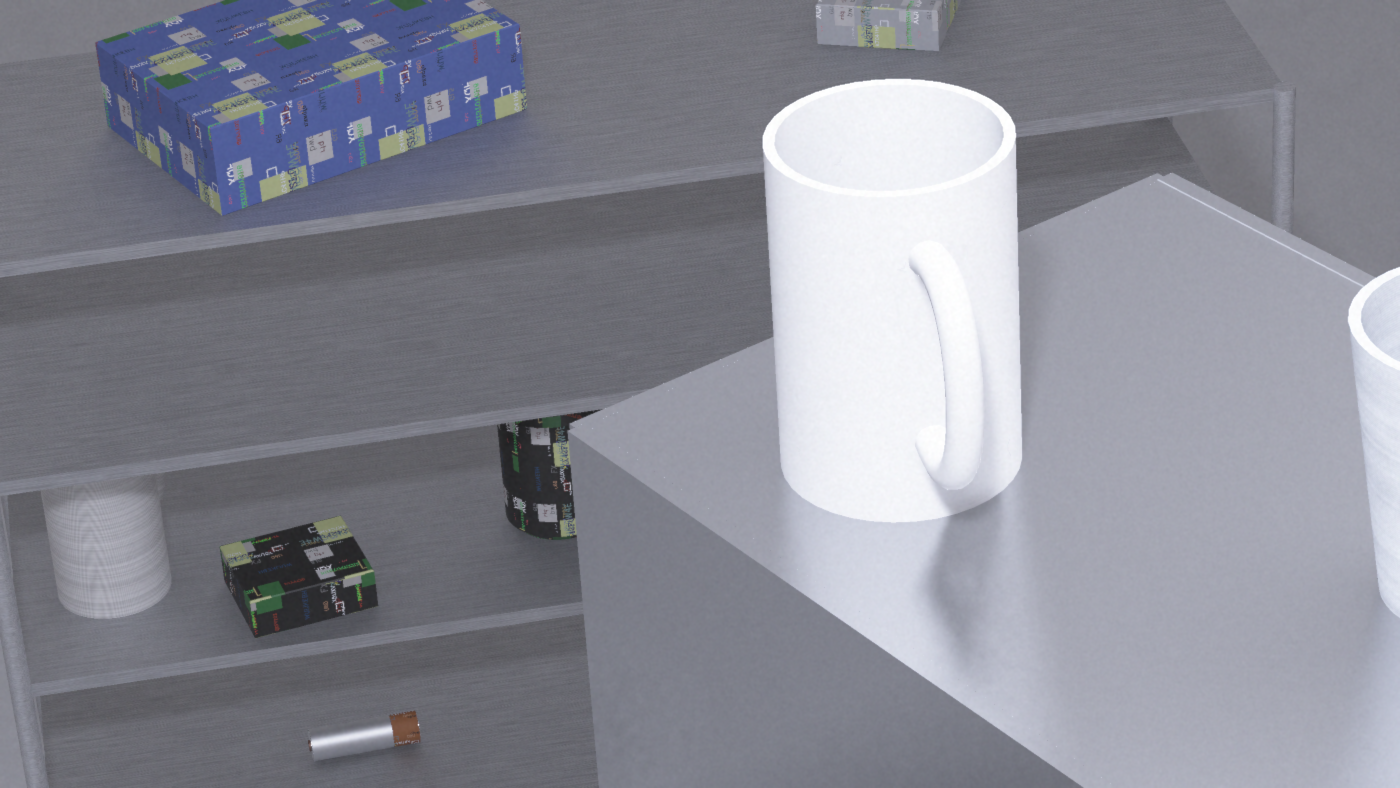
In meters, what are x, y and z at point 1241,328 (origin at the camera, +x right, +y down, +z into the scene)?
(0.157, -0.019, 1.178)

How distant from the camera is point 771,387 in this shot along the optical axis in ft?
3.821

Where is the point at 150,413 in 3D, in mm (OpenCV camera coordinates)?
(-330, 12, 2443)

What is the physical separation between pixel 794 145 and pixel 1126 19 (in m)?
1.428

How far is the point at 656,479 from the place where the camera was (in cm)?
112.5

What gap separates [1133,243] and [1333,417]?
11.5cm

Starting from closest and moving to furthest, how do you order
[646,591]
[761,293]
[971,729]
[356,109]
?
[971,729] → [646,591] → [356,109] → [761,293]

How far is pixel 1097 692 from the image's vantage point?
1.028 meters

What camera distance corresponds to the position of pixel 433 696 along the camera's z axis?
2.675 metres

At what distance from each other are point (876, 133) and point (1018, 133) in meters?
1.291

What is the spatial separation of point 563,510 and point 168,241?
1.142 feet

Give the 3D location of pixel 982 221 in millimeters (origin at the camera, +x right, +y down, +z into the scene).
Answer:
(74, -45, 1063)

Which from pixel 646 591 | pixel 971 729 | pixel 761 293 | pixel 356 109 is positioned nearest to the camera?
pixel 971 729

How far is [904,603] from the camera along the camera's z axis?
3.500 ft

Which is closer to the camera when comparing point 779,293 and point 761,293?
point 779,293

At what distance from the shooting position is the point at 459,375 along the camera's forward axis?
246.0 cm

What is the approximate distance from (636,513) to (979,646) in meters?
0.128

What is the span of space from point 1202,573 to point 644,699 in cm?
18.3

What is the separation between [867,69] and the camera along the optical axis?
2.459 meters

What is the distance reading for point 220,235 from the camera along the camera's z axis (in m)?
2.330

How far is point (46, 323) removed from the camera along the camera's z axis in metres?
2.544
